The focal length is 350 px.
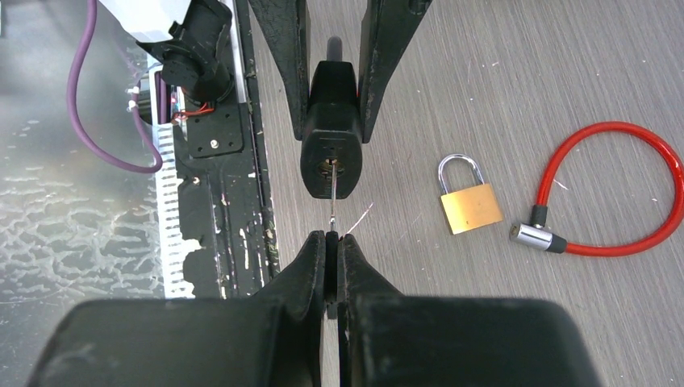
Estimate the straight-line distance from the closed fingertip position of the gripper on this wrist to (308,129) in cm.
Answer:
4.8

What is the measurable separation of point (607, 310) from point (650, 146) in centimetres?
23.2

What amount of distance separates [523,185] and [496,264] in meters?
0.110

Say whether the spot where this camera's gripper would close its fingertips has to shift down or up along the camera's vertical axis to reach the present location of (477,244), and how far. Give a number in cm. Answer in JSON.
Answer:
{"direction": "down", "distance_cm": 4.1}

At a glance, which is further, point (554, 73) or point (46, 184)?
point (554, 73)

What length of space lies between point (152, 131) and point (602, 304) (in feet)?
2.005

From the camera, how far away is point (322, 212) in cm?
44.1

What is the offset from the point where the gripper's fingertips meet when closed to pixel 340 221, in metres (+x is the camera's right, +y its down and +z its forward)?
(0.007, 0.011, 0.291)

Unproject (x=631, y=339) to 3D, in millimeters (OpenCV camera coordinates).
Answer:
(352, 170, 414)

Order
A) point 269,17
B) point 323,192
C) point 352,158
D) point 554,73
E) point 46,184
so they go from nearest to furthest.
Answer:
point 269,17 → point 352,158 → point 323,192 → point 46,184 → point 554,73

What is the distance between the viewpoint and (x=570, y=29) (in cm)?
50.2

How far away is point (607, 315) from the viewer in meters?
0.420

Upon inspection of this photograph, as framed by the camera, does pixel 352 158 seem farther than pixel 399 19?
Yes

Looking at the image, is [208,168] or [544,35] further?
[544,35]

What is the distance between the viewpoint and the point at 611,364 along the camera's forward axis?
40.8 centimetres

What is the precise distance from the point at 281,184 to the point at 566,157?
1.246 ft

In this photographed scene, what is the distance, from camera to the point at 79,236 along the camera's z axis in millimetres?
427

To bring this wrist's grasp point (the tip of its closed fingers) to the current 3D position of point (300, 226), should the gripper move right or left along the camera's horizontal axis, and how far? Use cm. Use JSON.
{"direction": "left", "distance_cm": 4.4}

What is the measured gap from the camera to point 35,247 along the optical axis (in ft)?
1.390

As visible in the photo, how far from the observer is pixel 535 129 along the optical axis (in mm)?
469

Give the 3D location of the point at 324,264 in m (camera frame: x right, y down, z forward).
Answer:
(-0.004, 0.020, 0.108)

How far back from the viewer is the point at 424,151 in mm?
460

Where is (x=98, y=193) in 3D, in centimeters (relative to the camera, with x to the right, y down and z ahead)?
(-30.4, -0.6, 43.9)

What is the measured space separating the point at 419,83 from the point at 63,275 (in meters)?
0.515

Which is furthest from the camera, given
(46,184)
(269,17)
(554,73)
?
(554,73)

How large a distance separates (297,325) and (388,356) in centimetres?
1.6

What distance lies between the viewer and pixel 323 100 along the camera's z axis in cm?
15.3
